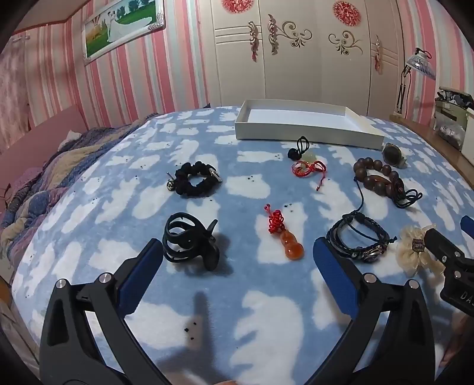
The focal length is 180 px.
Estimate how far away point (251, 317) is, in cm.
11.0
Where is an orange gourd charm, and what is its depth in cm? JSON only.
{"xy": [293, 249], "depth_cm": 15.1}
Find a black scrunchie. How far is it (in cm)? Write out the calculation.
Pixel: (183, 186)
Edge pixels: (173, 181), (215, 177)
Size in pixels = √((215 − 173)² + (181 − 177)²) = 42 px
True size ≈ 5.6 cm
Distance = focal length × true size ÷ size in pixels = 180 × 5.6 ÷ 42 = 24.0 cm
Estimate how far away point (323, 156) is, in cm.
28.5
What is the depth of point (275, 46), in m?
0.894
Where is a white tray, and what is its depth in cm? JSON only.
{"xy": [318, 127], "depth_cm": 30.8}
